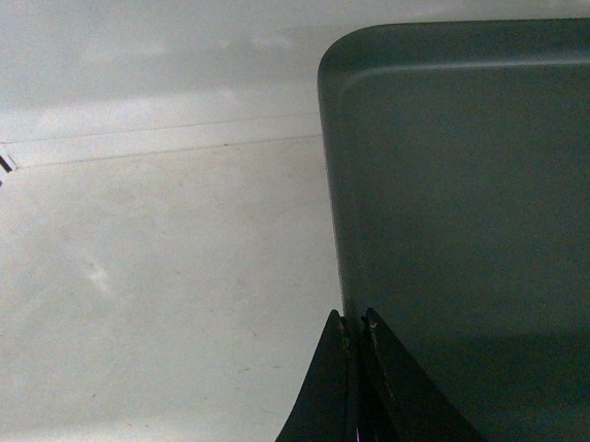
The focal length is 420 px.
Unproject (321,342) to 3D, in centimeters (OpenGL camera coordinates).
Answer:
(0.5, -2.4, -8.3)

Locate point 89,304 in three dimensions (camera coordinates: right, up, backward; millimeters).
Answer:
(-124, -51, -254)

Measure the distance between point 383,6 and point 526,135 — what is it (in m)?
0.172

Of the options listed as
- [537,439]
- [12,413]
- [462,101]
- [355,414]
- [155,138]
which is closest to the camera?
[355,414]

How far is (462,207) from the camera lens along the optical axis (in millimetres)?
130

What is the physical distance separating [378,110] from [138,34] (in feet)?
0.650

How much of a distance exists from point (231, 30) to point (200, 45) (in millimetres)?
24

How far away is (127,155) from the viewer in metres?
0.347

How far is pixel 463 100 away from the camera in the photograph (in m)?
0.163

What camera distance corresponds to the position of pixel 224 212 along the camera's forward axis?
29.7 cm

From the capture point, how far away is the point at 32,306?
0.258 metres

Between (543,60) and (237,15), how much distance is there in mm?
188

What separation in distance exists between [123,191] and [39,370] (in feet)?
0.468

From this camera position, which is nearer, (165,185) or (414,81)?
(414,81)

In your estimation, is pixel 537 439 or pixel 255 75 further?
pixel 255 75

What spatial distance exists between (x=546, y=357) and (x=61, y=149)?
0.360 m

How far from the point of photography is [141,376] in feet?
0.718

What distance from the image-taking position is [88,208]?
0.315 metres

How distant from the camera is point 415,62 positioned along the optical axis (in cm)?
17.3

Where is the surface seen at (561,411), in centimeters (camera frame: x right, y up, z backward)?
(6.3, -4.5, -9.4)

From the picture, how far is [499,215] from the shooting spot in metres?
0.128

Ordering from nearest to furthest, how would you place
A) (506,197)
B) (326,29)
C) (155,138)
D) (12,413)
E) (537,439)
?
1. (537,439)
2. (506,197)
3. (12,413)
4. (326,29)
5. (155,138)

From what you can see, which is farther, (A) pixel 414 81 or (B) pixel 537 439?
(A) pixel 414 81
